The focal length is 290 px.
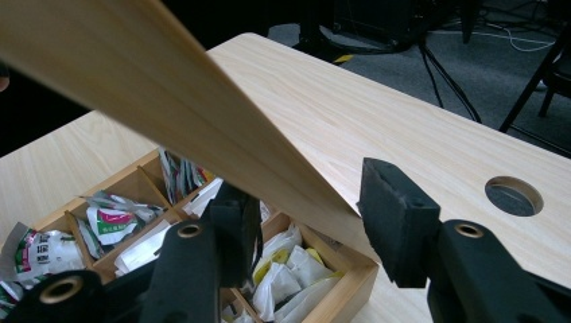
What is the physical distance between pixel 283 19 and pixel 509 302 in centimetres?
186.1

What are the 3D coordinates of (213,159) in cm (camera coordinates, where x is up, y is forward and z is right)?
(0.0, 5.7, -1.4)

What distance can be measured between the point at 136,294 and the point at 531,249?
1.063ft

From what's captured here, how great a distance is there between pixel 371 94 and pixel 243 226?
1.314 ft

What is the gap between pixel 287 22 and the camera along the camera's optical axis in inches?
67.81

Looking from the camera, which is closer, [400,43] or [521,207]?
[521,207]

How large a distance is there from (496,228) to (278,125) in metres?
0.274

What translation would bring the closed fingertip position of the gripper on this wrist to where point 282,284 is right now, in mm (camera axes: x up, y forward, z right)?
(-77, 85, -11)

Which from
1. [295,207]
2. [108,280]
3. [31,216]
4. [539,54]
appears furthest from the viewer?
[539,54]

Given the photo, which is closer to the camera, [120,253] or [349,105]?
[120,253]

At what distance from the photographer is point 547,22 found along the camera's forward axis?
160.5 cm

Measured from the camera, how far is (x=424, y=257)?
0.073 metres

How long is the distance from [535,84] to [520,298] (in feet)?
3.565

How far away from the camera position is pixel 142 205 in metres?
0.247

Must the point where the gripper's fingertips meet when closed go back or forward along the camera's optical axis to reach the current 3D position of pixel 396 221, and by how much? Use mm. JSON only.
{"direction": "back", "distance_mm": 38}

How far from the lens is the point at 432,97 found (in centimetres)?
134.9

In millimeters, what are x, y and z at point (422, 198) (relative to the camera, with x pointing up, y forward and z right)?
(-9, 73, 34)

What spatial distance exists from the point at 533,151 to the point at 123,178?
44.0cm

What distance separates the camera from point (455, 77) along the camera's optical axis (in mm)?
1429

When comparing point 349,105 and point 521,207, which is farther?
point 349,105

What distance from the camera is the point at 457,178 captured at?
319 millimetres

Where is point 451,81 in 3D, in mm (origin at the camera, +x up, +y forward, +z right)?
(383, 1397, 801)

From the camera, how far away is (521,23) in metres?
1.645

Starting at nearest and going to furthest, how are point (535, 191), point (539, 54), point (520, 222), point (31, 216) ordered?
point (520, 222)
point (535, 191)
point (31, 216)
point (539, 54)

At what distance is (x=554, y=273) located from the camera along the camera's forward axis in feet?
0.804

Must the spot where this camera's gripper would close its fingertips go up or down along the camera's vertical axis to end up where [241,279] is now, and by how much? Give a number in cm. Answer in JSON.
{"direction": "down", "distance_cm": 2.4}

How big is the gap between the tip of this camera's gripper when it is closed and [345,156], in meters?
0.255
